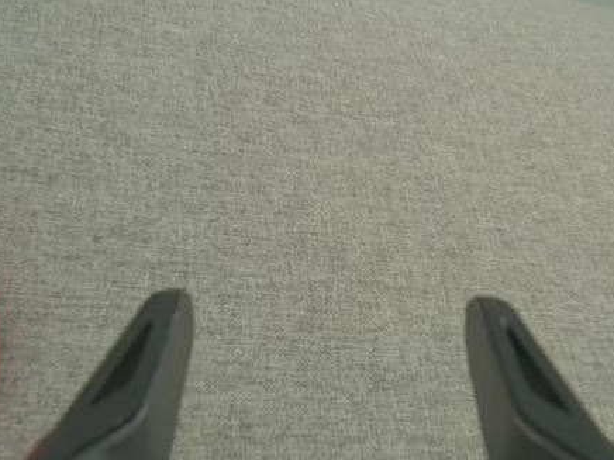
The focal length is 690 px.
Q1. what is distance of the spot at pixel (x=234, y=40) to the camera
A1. 9.5 in

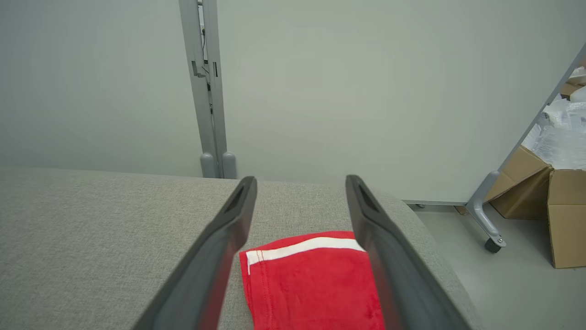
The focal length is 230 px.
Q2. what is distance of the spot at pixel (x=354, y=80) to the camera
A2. 20.6 in

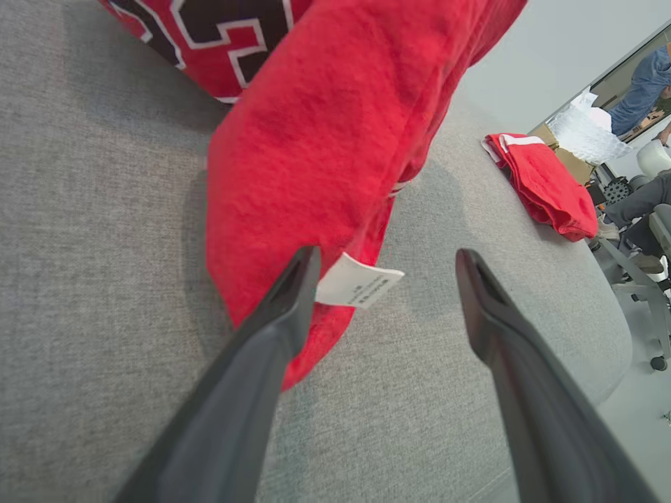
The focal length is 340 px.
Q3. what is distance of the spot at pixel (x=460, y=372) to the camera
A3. 8.1 in

